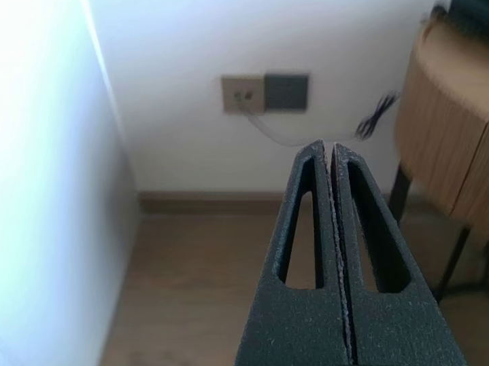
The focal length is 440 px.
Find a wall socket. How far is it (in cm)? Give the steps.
Pixel: (241, 85)
Edges: (222, 94), (264, 94)
Size in the image = 264 − 222 = 42 px
Real size ≈ 8.9 cm
Depth = focal length × real size ÷ size in the image = 440 × 8.9 ÷ 42 = 93.2 cm
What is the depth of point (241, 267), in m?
1.038
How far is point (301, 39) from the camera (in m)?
0.847
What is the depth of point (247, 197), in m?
1.152
